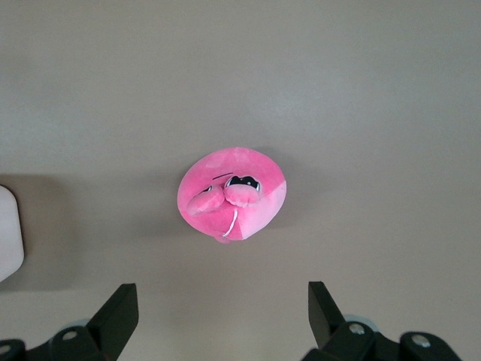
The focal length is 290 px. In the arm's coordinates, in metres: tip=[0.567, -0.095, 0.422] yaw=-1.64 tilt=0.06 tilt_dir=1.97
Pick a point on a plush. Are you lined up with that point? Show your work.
Plush: at (231, 195)
Spot straight below the gripper: (242, 199)
Offset right in the image ~ -0.015 m
Offset up in the image ~ 0.005 m
Image right, in the arm's axes = (cos(yaw), sin(yaw)) = (cos(-1.64), sin(-1.64)) = (-0.069, -0.998)
Image up, in the arm's axes = (-sin(yaw), cos(yaw)) = (0.998, -0.069)
Move = offset right * image right + offset up * image up = -0.015 * (-0.069, -0.998) + 0.005 * (0.998, -0.069) = (0.006, 0.015) m
Goal = tip + move = (0.567, -0.095) + (0.006, 0.015) = (0.573, -0.080) m
Distance to move = sqrt(0.006**2 + 0.015**2) = 0.016 m
Lined up (within 0.02 m)? 0.016 < 0.02, so yes
